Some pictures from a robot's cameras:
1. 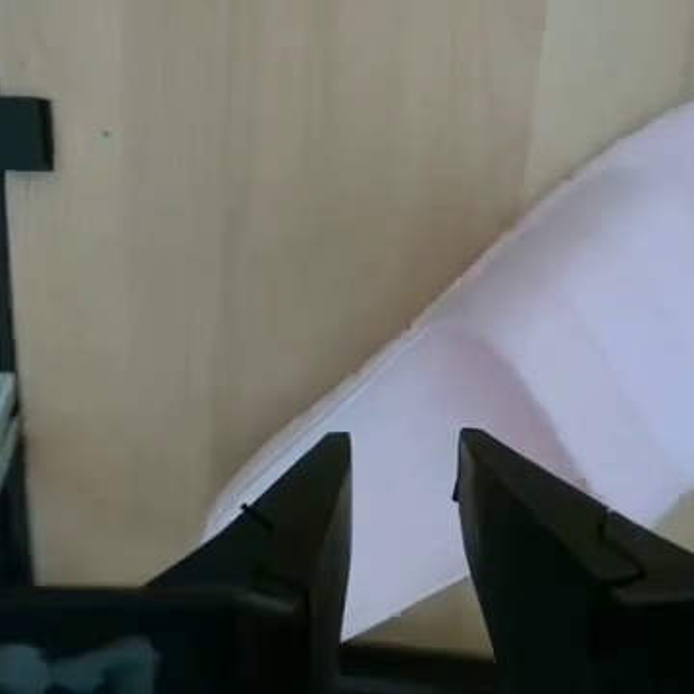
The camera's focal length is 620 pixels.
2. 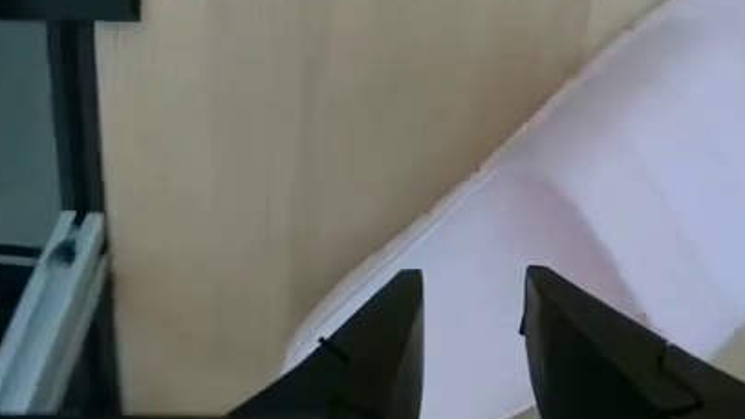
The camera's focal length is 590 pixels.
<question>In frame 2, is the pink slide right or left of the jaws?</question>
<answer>right</answer>
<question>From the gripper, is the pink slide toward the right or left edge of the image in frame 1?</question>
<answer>right</answer>
